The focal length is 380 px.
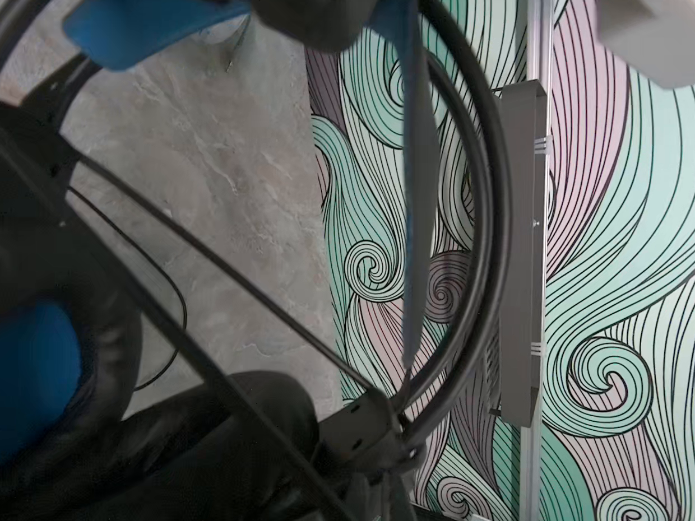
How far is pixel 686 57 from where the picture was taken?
0.232 feet

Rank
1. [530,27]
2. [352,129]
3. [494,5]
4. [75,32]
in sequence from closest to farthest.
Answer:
[75,32] → [530,27] → [494,5] → [352,129]

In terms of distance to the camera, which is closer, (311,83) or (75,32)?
(75,32)

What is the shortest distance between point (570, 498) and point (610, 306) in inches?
12.68

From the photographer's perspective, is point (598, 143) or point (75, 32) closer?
point (75, 32)

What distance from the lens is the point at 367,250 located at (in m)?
0.73

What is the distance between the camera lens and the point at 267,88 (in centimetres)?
61.3

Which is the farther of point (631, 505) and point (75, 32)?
point (631, 505)

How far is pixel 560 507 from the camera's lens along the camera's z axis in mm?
609

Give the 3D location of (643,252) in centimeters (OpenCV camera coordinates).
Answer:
(40.7, -0.9, 49.4)

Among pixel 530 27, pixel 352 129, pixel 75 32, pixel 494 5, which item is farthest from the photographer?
pixel 352 129

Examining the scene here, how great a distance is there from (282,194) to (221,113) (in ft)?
0.50

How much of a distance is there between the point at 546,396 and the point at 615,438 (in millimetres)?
109

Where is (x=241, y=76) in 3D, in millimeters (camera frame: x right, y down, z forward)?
(-150, -247, 570)

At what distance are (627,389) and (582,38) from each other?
18.48 inches

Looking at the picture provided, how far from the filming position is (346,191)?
730mm

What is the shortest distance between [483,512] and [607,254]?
507 mm

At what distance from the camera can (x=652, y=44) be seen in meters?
0.07

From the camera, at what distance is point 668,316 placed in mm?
489

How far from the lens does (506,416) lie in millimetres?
479

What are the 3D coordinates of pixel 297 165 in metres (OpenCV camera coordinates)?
(-0.083, -0.153, 0.676)

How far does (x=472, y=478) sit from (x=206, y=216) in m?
0.64

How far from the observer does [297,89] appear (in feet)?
2.21
